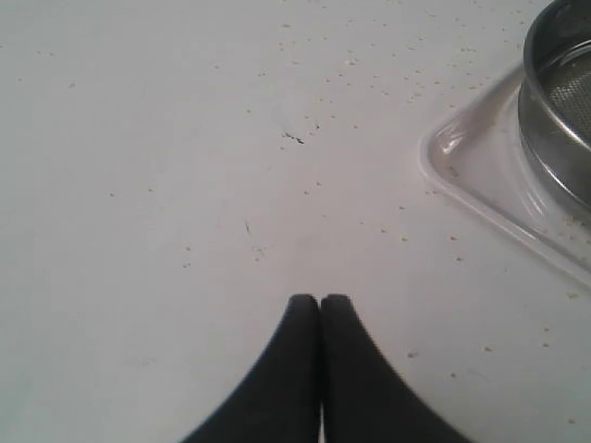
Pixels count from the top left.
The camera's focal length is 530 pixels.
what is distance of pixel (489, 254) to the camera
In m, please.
0.26 metres
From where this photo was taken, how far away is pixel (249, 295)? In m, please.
0.25 metres
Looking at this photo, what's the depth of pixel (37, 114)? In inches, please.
13 inches
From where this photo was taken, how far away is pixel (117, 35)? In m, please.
0.40 metres
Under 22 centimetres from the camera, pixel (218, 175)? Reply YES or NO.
NO
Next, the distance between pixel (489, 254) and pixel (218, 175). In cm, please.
15 centimetres
